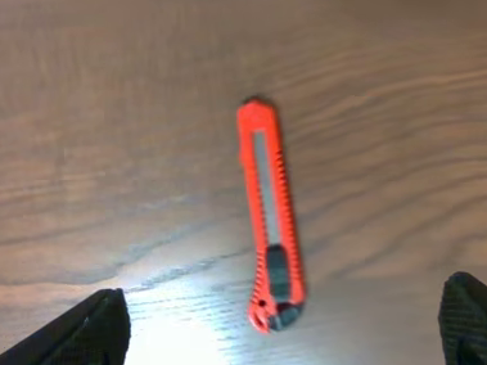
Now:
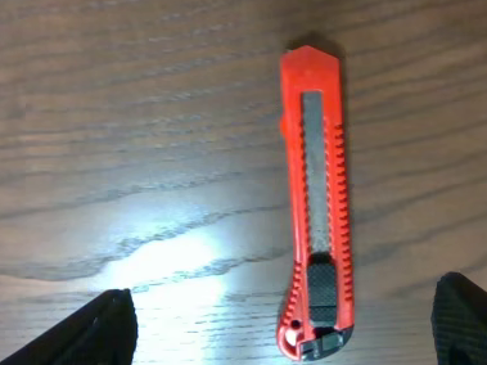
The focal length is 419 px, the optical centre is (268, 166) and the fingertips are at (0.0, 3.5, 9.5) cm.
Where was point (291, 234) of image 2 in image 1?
[252, 231]
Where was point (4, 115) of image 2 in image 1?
[53, 162]
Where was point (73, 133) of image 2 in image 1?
[99, 172]
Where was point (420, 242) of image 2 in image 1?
[345, 233]
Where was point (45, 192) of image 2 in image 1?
[78, 216]
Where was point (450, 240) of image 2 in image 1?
[366, 231]
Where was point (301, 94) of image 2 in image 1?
[251, 133]
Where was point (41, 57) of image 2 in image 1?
[79, 121]
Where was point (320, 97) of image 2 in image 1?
[264, 133]
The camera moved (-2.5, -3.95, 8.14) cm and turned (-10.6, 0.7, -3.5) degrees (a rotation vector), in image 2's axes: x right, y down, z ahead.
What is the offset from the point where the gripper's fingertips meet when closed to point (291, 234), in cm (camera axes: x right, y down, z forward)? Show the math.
Same point in image 1: (252, 231)
Lens distortion: small
With the camera's turn undone = (252, 231) rotated by (10.6, -0.7, 3.5) degrees = (246, 152)
Shift in y = 152 - 234 = -82 px
Pixels from centre = 152 - 166 = -14 px
Depth = (focal length * move down - pixels from centre * move ahead) / shift = (419 * (-3.95) - (-14) * 8.14) / (-82) = (-1655.05 - (-113.96)) / (-82) = -1541.09 / (-82) = 18.8 cm
Right of the camera = (x - centre x) * depth / focal length = (291 - 268) * 18.8 / 419 = 1.0 cm
Down from the camera = (y - centre y) * depth / focal length = (234 - 166) * 18.8 / 419 = 3.1 cm
From the fingertips = (right, down, depth) - fingertips = (1.0, 3.1, 18.8) - (0.0, 3.5, 9.5) = (1.0, -0.4, 9.3) cm
Between the fingers? no
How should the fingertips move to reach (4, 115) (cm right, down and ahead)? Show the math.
Same point in image 1: (53, 162)
Lens distortion: small
With the camera's turn undone = (53, 162) rotated by (10.6, -0.7, 3.5) degrees = (45, 69)
Shift in y = 69 - 115 = -46 px
Pixels from centre = 69 - 166 = -97 px
Depth = (focal length * move down - pixels from centre * move ahead) / shift = (419 * (-3.95) - (-97) * 8.14) / (-46) = (-1655.05 - (-789.58)) / (-46) = -865.47 / (-46) = 18.8 cm
Right of the camera: about -12.0 cm
Down from the camera: about -2.4 cm
From the fingertips = (right, down, depth) - fingertips = (-12.0, -2.4, 18.8) - (0.0, 3.5, 9.5) = (-12.0, -5.9, 9.3) cm
Between the fingers? no
